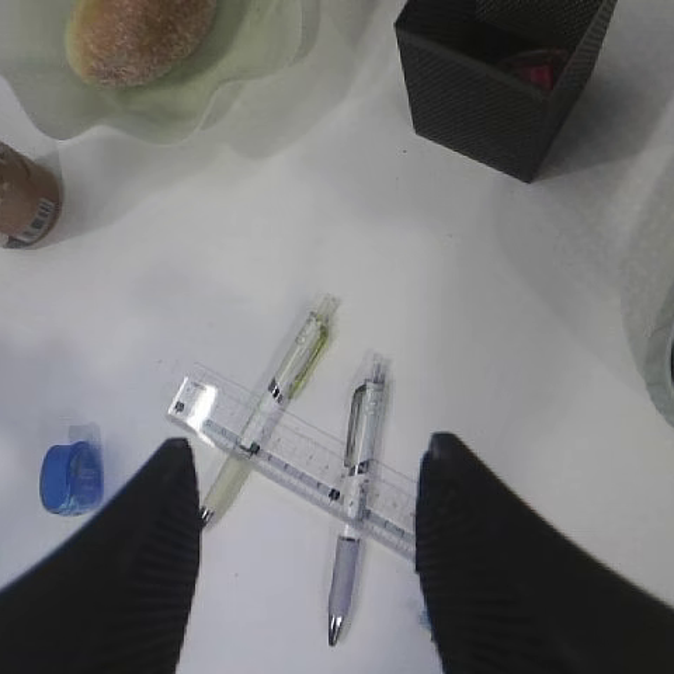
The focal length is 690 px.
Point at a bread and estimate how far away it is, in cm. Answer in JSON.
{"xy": [124, 42], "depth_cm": 38.7}
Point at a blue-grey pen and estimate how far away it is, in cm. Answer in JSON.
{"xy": [364, 431], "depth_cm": 36.7}
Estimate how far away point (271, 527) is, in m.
0.379
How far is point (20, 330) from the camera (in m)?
0.435
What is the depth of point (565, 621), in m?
0.067
